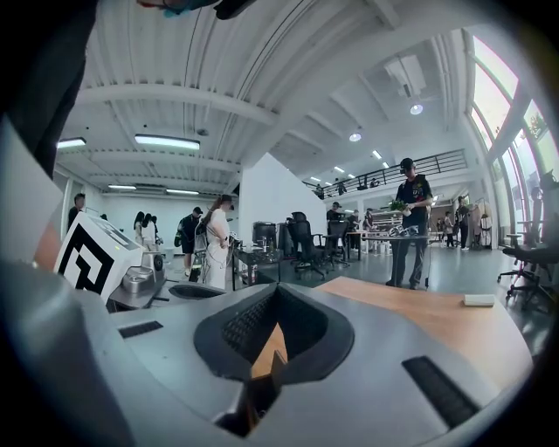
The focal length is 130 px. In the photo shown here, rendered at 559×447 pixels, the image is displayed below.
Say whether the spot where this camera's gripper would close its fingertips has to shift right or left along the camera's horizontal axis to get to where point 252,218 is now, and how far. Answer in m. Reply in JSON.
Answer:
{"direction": "left", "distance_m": 0.646}

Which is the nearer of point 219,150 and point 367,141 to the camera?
point 219,150

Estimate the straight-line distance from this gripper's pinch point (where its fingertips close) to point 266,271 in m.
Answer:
2.387

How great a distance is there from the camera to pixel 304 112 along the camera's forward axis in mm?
1375

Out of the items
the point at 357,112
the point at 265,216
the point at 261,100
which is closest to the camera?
the point at 261,100

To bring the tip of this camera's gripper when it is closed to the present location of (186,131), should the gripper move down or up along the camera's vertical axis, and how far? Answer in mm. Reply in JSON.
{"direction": "up", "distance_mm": 1618}

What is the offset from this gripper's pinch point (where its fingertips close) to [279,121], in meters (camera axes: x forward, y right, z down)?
(1.514, 0.002, -1.458)

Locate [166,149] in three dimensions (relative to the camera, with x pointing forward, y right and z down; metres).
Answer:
(2.158, -2.517, -1.562)

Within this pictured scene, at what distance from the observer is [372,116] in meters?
3.812

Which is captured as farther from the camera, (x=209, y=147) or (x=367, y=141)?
(x=367, y=141)

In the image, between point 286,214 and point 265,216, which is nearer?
point 265,216

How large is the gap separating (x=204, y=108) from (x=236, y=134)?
73.8 centimetres

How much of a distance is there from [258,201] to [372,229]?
3713 millimetres

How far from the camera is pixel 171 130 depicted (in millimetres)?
1639

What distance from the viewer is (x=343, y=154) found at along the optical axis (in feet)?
19.390

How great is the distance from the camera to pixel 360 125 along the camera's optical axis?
14.543 ft

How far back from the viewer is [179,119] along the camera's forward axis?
1455 millimetres

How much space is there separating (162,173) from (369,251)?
7.013 meters

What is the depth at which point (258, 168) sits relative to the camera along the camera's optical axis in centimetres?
334.2

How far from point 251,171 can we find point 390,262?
3.938 metres

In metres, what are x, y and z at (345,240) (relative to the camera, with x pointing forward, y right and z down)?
(2.511, 1.330, 0.414)

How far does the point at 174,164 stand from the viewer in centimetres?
284.8

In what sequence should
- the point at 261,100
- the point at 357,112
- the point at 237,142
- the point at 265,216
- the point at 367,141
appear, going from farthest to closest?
1. the point at 367,141
2. the point at 357,112
3. the point at 265,216
4. the point at 237,142
5. the point at 261,100

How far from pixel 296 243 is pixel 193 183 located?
3998 mm

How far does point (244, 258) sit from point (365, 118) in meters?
6.551

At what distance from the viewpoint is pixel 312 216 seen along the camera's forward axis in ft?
15.395

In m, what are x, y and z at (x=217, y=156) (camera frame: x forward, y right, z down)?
(2.728, -1.452, -1.483)
